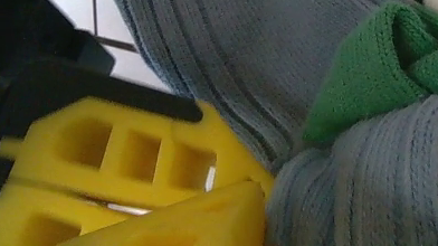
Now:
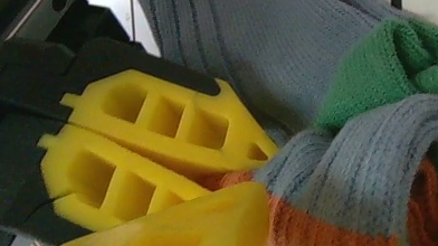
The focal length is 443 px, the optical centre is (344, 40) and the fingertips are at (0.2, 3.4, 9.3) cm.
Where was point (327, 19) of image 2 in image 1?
[324, 5]
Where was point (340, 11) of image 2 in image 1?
out of view
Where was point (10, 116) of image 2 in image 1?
out of view
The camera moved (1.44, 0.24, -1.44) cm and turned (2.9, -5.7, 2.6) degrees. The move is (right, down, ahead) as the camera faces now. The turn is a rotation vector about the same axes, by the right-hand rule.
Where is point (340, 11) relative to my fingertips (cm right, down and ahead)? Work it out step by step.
In image 1: out of view, so can't triangulate
Estimated depth ≈ 13.3 cm
Right of the camera = (x - centre x) × depth / focal length = (340 - 344) × 13.3 / 443 = -0.1 cm
Down from the camera = (y - centre y) × depth / focal length = (11 - 40) × 13.3 / 443 = -0.9 cm
Offset = (right, down, depth) - fingertips = (-0.1, -0.9, 13.3) - (0.2, 3.4, 9.3) = (-0.3, -4.3, 4.0) cm
Between the fingers? no
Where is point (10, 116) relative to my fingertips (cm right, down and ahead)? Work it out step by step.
In image 1: out of view, so can't triangulate
Estimated depth ≈ 11.3 cm
Right of the camera = (x - centre x) × depth / focal length = (10 - 344) × 11.3 / 443 = -8.5 cm
Down from the camera = (y - centre y) × depth / focal length = (116 - 40) × 11.3 / 443 = 1.9 cm
Offset = (right, down, depth) - fingertips = (-8.5, 1.9, 11.3) - (0.2, 3.4, 9.3) = (-8.7, -1.5, 2.0) cm
Between the fingers? no
